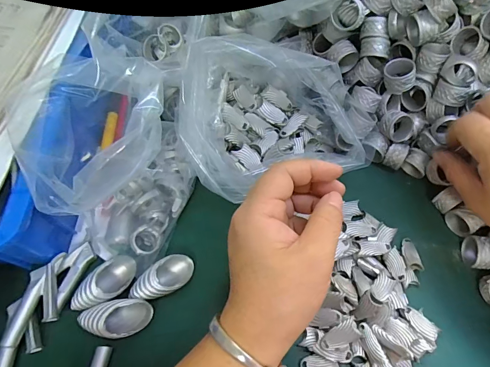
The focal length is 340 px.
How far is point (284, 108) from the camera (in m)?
0.254
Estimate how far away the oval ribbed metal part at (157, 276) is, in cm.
25.9
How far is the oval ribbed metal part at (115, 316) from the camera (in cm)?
24.4
